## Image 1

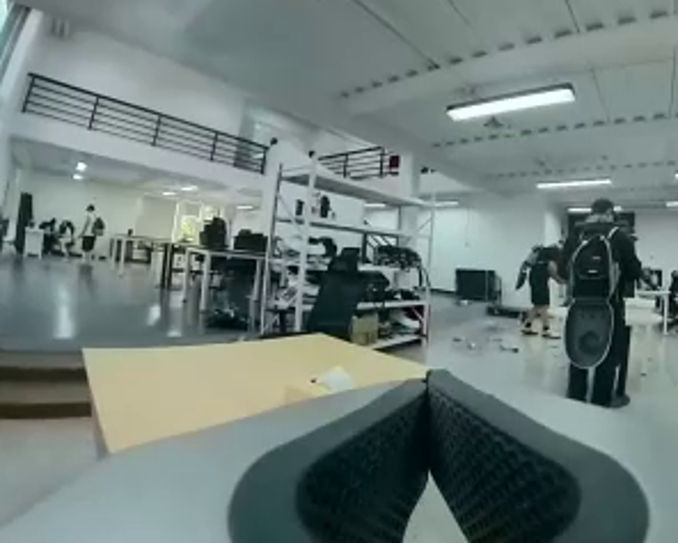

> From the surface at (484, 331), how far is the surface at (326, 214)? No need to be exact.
324 cm
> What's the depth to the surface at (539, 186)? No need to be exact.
478 cm
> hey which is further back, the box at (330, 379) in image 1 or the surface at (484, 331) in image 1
The surface at (484, 331) in image 1
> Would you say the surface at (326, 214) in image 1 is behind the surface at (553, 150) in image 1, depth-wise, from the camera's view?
Nope
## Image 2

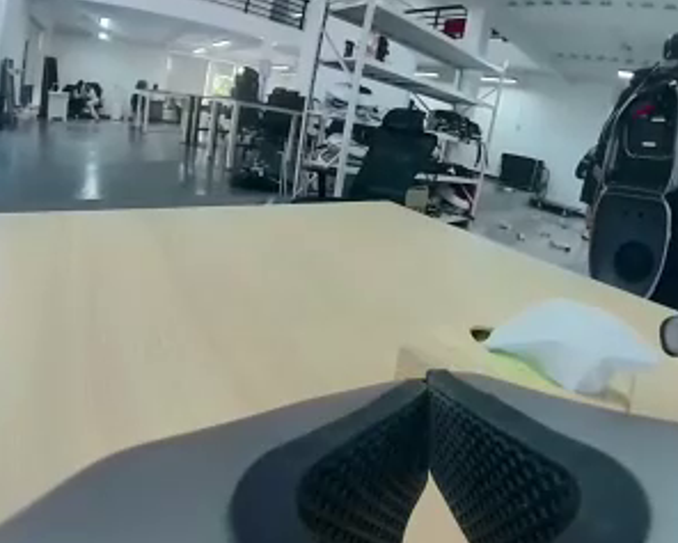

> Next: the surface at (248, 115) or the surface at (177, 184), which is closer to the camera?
The surface at (177, 184)
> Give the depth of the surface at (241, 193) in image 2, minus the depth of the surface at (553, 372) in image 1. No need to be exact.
-47 cm
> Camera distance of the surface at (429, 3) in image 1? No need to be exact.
184 cm
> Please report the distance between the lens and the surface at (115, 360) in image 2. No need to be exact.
32 cm
